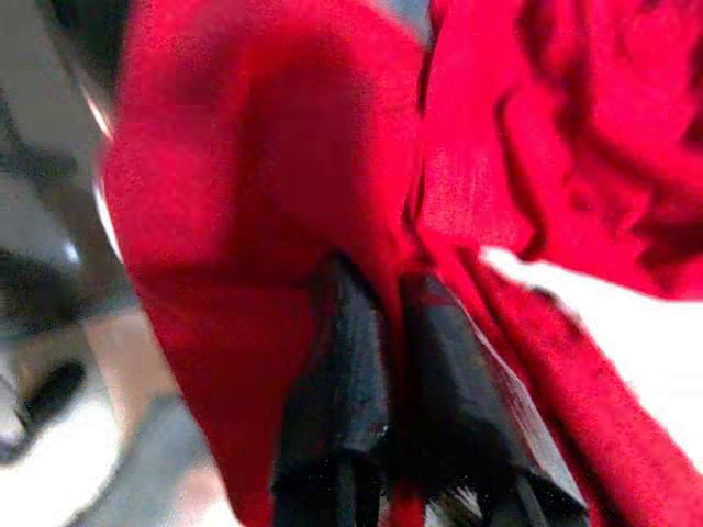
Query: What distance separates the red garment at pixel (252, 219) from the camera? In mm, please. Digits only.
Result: 100
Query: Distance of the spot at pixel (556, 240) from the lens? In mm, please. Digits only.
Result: 135
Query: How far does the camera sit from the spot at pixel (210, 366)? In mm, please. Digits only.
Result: 99
